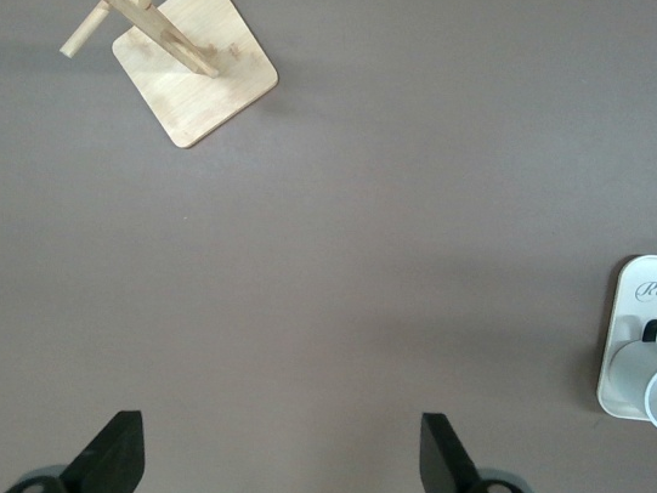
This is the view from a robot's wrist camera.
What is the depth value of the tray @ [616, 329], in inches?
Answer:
Roughly 24.6 in from the viewpoint.
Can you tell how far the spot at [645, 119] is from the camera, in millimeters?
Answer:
Its depth is about 598 mm.
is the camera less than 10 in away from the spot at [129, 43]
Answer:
No.
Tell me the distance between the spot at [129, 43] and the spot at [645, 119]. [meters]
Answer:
My estimate is 0.655 m.
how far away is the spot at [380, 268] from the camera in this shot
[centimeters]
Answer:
62.8 cm.
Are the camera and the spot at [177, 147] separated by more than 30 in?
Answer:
No.
